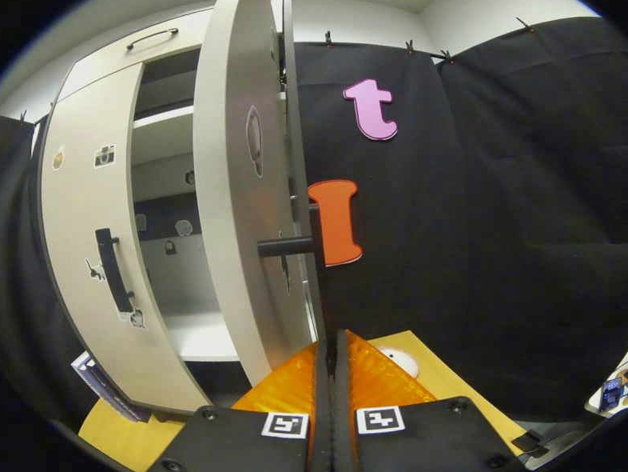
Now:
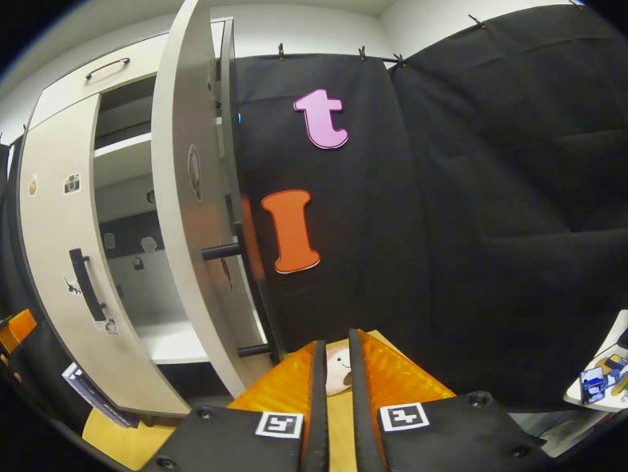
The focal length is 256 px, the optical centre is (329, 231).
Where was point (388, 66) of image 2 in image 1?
[436, 61]
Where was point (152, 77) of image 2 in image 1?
[197, 49]
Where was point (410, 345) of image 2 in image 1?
[439, 347]
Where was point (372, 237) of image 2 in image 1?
[416, 234]
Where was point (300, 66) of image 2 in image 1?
[350, 55]
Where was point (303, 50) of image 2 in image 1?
[350, 40]
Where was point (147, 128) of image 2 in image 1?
[189, 103]
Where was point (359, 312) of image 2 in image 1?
[397, 311]
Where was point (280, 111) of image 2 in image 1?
[329, 98]
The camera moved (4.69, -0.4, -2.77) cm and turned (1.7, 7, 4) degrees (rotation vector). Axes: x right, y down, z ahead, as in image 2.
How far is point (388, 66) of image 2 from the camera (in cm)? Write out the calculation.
Match in image 1: (436, 61)
Lens distortion: too large to triangulate
Estimated depth ≈ 112.3 cm
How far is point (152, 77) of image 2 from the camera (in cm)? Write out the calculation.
Match in image 1: (197, 49)
Lens distortion: too large to triangulate
Estimated depth ≈ 32.4 cm
